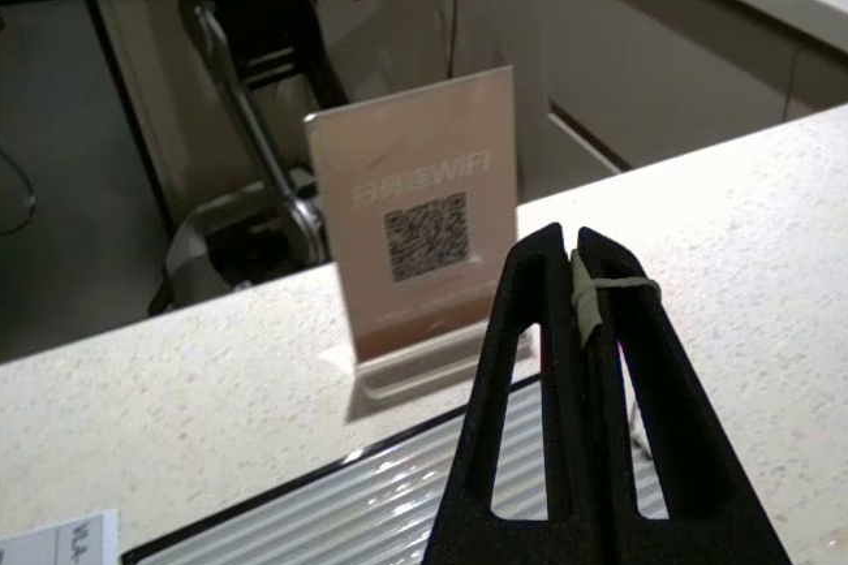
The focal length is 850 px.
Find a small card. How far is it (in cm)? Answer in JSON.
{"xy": [412, 151], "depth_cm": 39.9}
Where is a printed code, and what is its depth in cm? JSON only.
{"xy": [424, 227], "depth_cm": 42.7}
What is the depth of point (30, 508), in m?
0.405
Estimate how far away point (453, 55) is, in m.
1.811
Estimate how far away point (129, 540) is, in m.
0.390
